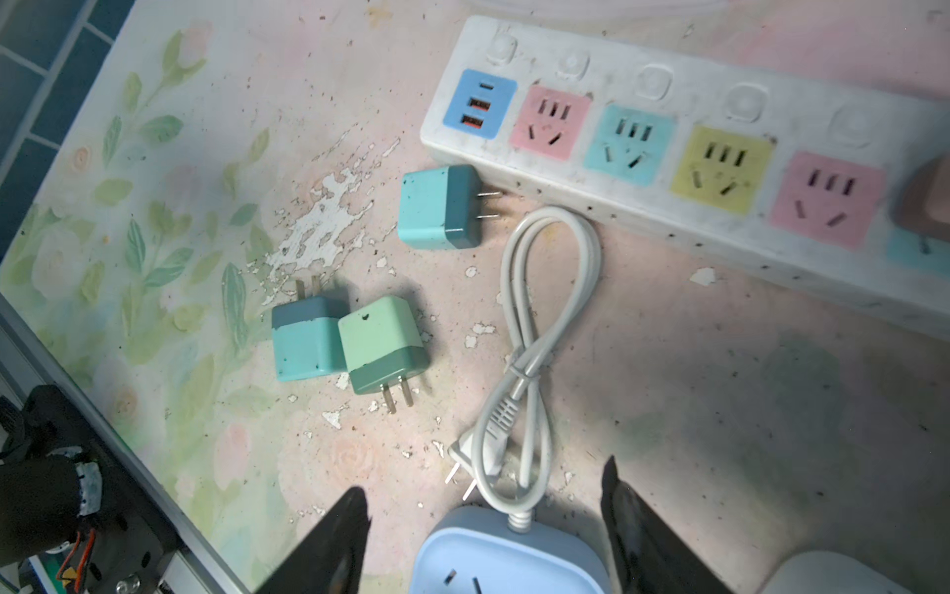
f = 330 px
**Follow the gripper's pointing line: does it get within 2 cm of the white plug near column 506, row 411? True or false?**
False.

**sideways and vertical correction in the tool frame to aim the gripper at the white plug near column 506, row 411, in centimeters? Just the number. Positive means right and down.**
[1.3, 3.9]

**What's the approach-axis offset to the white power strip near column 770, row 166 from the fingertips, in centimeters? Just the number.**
10.1

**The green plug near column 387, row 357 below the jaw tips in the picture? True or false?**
False.

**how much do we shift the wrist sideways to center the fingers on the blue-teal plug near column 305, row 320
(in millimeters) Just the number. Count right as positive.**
-110

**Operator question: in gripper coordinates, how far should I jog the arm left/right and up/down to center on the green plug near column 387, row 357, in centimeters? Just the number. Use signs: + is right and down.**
[-5.4, 2.1]

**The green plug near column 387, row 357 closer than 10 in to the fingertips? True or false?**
True.

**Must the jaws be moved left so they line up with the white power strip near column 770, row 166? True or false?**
False.

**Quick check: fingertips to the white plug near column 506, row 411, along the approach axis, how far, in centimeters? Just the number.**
7.5

